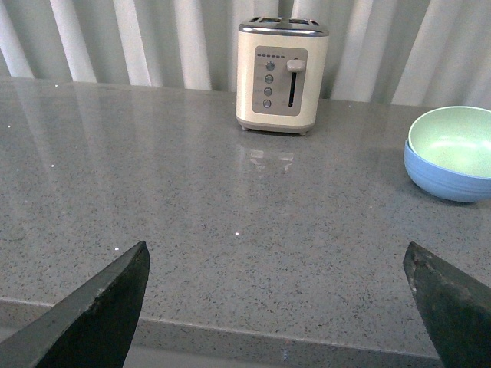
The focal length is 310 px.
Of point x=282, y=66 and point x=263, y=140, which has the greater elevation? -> point x=282, y=66
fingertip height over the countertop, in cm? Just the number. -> 14.7
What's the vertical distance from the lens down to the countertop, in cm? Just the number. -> 21.9
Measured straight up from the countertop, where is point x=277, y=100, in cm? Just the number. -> 7.0
